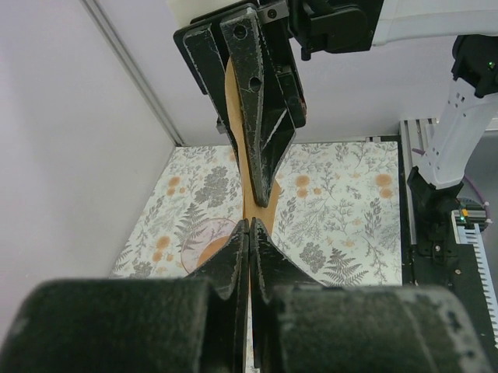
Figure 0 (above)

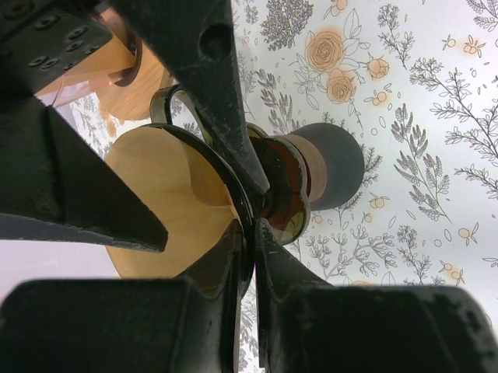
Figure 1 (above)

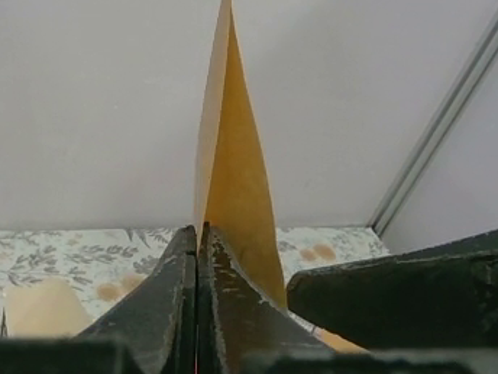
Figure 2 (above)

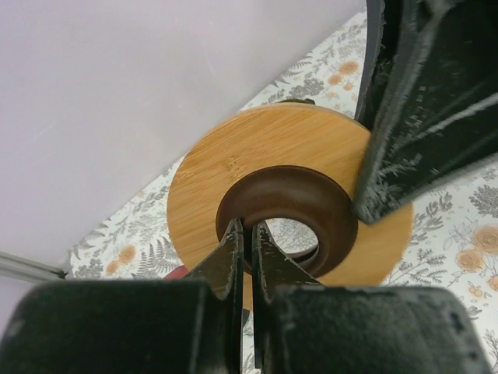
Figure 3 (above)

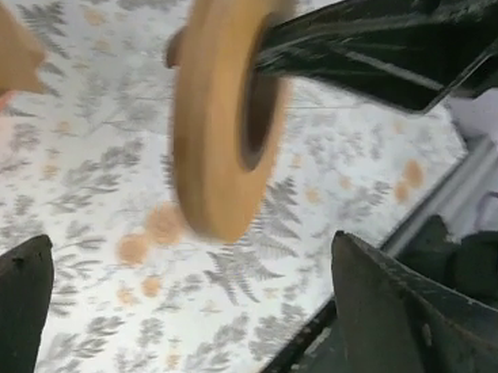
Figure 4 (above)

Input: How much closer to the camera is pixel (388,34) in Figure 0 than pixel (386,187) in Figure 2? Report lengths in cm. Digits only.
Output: 78.1
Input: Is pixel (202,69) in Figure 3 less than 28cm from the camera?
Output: No.
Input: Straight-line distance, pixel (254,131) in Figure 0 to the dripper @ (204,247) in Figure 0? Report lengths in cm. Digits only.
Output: 62.3
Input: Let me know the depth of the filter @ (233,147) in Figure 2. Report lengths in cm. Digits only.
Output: 14.2
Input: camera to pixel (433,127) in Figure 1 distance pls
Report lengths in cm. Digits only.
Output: 26.1
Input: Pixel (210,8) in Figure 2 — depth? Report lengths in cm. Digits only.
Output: 67.6
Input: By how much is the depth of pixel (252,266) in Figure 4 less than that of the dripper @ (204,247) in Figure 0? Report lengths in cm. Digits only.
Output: 22.9
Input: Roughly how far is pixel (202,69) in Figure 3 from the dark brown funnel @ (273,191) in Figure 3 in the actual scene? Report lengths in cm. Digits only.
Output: 55.1
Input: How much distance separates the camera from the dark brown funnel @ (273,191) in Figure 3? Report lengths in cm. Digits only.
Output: 13.2
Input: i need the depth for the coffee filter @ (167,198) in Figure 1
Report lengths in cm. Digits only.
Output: 15.1
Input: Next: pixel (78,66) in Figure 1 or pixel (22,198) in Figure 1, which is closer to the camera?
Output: pixel (22,198) in Figure 1
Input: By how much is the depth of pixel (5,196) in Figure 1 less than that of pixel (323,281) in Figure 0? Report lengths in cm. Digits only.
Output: 56.8
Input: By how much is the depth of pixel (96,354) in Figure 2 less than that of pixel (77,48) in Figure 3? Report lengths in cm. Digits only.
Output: 44.3
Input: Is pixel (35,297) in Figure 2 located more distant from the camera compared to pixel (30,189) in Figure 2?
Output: No.
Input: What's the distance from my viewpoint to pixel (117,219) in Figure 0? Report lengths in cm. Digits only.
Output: 84.5
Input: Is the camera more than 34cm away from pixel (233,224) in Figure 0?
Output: Yes.
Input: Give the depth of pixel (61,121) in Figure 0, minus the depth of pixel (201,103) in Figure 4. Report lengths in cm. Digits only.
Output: 53.8
